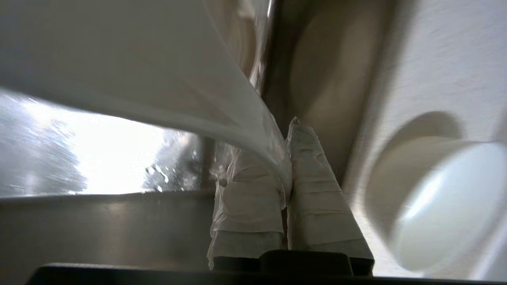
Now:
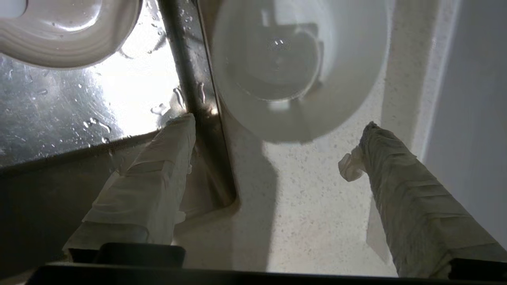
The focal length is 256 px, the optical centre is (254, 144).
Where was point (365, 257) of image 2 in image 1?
out of view
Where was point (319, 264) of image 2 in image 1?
out of view
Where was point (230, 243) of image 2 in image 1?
out of view
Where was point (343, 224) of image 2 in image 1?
out of view
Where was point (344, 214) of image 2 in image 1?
out of view
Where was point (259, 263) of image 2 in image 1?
out of view
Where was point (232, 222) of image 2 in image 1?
out of view
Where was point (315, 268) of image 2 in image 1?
out of view
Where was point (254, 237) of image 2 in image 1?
out of view
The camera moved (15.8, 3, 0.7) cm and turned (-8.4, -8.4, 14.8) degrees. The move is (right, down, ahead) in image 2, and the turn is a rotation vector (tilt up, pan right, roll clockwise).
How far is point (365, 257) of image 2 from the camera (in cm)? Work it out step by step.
In image 1: out of view, so can't triangulate
Depth by eye ≈ 36.5 cm
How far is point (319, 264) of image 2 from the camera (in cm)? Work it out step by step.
In image 1: out of view, so can't triangulate
Depth by eye ≈ 33.6 cm
